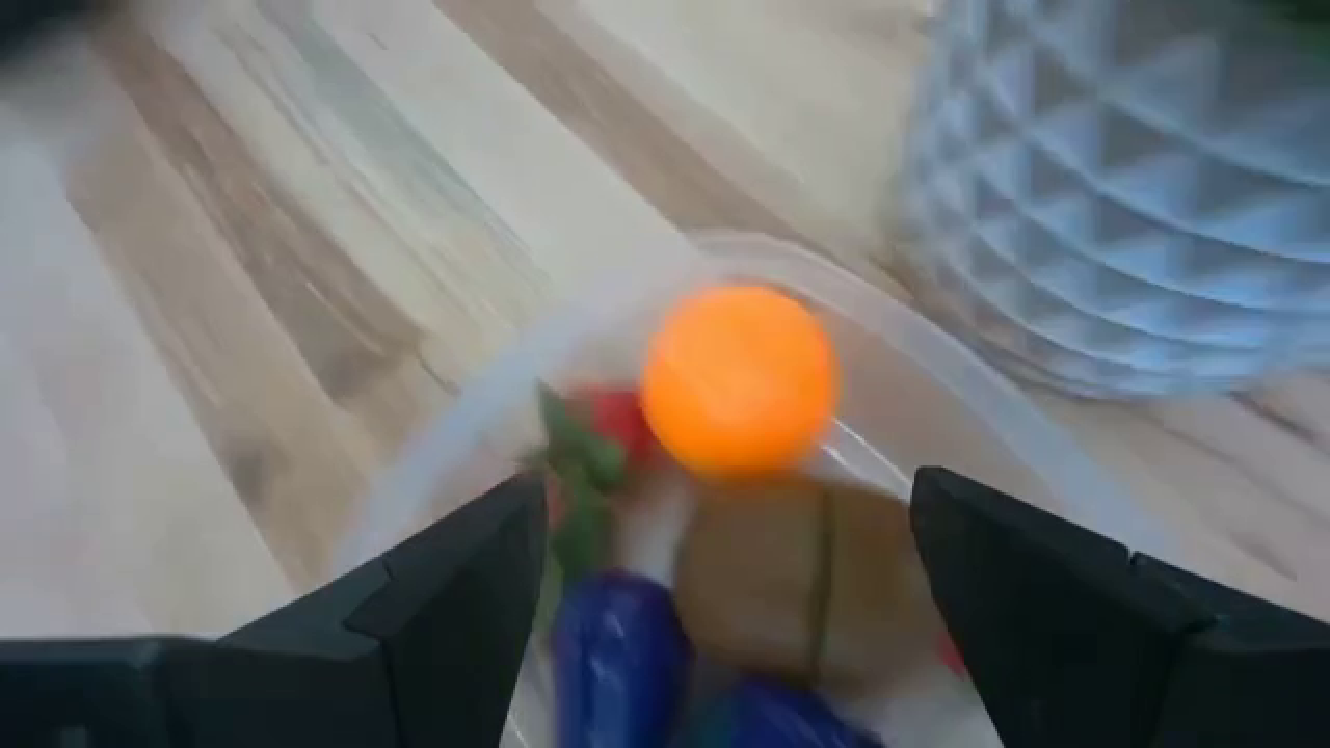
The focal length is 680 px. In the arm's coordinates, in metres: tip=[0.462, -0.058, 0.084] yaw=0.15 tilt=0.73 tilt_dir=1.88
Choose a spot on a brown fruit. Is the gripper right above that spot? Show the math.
Brown fruit: pixel (801, 589)
Spot straight below the gripper: (742, 534)
Error right in the picture ~ 0.012 m
Error up in the picture ~ -0.012 m
Picture right, in the arm's axes = (cos(yaw), sin(yaw)) = (cos(0.15), sin(0.15)) = (0.989, 0.149)
Picture up, in the arm's axes = (-sin(yaw), cos(yaw)) = (-0.149, 0.989)
Move = error right * picture right + error up * picture up = 0.012 * (0.989, 0.149) + (-0.012) * (-0.149, 0.989) = (0.014, -0.010) m
New position = tip + move = (0.462, -0.058) + (0.014, -0.010) = (0.476, -0.068) m
Distance to move = sqrt(0.014**2 + (-0.010)**2) = 0.017 m
Lined up (within 0.02 m)? 0.017 < 0.02, so yes
